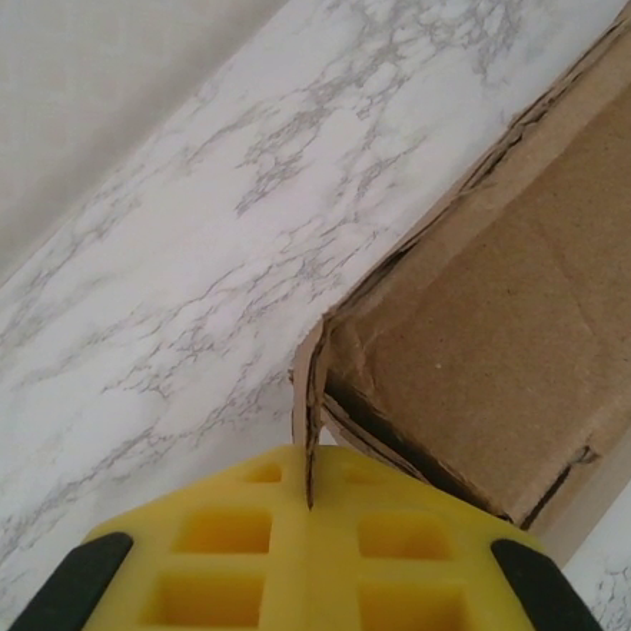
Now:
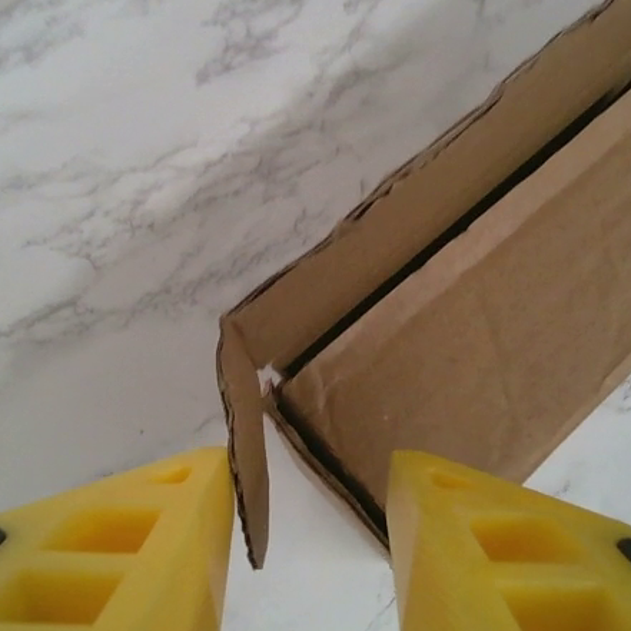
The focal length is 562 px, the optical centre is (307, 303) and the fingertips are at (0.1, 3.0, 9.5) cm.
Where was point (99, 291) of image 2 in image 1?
[169, 418]
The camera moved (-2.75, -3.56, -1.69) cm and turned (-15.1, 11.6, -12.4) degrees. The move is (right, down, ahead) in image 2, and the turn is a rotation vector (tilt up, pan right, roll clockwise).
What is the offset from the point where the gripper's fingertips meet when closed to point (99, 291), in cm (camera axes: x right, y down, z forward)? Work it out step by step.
Same point in image 1: (169, 418)
Lens distortion: small
With the camera's turn undone = (169, 418) rotated by (15.1, -11.6, 12.4) degrees = (36, 225)
Shift in y = 225 - 291 = -66 px
Pixels from centre = 225 - 303 = -78 px
Depth = (focal length × move down - pixels from centre × move ahead) / shift = (562 × (-3.56) - (-78) × (-1.69)) / (-66) = (-2000.72 - 131.82) / (-66) = -2132.54 / (-66) = 32.3 cm
Right of the camera = (x - centre x) × depth / focal length = (99 - 307) × 32.3 / 562 = -12.0 cm
Down from the camera = (y - centre y) × depth / focal length = (291 - 303) × 32.3 / 562 = -0.7 cm
Offset = (right, down, depth) - fingertips = (-12.0, -0.7, 32.3) - (0.1, 3.0, 9.5) = (-12.1, -3.7, 22.8) cm
Would closing now pinch that exact spot? no
